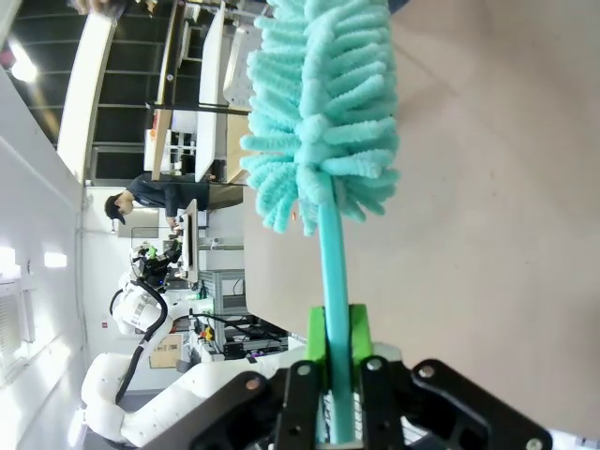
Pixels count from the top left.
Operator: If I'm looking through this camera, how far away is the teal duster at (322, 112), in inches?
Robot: 5.3
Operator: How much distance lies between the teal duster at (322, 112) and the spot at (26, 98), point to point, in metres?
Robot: 6.039
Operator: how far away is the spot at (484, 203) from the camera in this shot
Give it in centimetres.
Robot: 36.4
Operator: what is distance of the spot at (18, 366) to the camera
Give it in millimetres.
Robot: 2470
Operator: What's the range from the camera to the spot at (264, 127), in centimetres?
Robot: 15.2
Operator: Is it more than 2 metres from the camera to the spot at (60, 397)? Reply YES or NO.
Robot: YES
